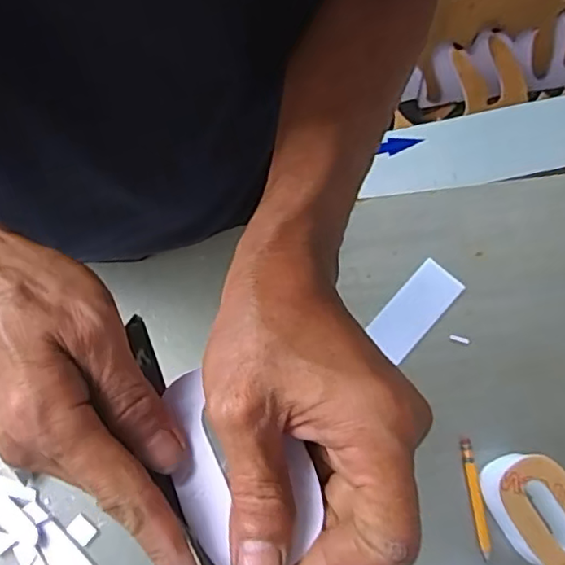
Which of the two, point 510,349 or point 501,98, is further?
point 501,98

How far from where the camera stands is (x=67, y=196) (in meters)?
0.31

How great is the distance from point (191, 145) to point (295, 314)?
140mm

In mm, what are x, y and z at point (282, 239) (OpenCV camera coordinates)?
(-1, -17, 246)

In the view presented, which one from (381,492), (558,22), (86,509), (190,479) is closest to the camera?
(381,492)

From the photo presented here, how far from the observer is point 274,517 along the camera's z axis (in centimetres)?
21.2

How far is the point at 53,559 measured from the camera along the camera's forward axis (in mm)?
446

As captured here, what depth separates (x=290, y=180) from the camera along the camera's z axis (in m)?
0.26

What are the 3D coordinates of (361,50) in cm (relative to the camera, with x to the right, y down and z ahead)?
(3.6, -10.7, 28.3)

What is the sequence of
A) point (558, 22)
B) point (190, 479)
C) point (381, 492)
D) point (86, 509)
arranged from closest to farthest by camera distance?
1. point (381, 492)
2. point (190, 479)
3. point (86, 509)
4. point (558, 22)

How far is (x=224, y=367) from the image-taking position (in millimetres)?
220

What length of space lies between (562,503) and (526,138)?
1.14 meters

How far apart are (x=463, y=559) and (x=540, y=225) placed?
28.2 cm

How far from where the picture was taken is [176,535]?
8.38 inches

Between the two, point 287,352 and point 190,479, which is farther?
point 190,479

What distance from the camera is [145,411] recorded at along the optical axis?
0.23 meters

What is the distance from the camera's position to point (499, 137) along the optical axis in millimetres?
1447

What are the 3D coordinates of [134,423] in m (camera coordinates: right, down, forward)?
(-0.058, 0.055, 0.227)

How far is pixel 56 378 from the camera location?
0.685 feet

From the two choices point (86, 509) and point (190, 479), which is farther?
point (86, 509)

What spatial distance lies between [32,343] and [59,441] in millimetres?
37

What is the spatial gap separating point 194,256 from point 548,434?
318mm

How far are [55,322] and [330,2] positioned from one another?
7.44 inches
